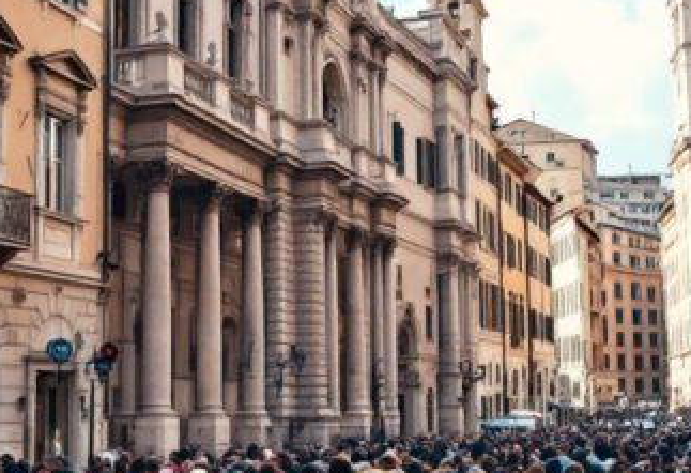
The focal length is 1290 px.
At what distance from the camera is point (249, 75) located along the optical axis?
38803 millimetres

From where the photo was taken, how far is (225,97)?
35.0m

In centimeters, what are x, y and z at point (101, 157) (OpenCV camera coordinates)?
(-536, -174, 2809)

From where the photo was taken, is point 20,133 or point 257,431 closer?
point 20,133

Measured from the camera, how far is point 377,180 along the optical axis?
1874 inches

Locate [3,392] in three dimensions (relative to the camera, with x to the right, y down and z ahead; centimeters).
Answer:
(-640, 292, 2378)

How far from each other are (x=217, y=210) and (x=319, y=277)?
6988 millimetres

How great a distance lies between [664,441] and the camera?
123 feet

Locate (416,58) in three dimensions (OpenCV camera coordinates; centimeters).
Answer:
(306, -778, 5690)

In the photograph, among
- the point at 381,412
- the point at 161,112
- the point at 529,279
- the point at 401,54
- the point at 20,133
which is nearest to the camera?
the point at 20,133

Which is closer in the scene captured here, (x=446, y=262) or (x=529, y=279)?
(x=446, y=262)

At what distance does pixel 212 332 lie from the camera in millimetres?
33836

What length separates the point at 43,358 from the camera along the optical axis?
82.3 feet

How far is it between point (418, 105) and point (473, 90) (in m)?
8.37

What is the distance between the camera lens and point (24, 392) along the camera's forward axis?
24517 millimetres

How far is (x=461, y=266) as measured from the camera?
59.8 meters

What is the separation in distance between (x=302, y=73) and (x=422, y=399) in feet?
59.2

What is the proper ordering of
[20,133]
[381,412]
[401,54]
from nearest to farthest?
[20,133] < [381,412] < [401,54]

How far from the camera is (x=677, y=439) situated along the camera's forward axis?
40796 mm

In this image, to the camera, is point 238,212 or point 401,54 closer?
point 238,212

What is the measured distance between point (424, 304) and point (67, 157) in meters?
32.1

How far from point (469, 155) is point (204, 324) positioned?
1272 inches

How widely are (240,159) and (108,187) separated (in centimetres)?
848
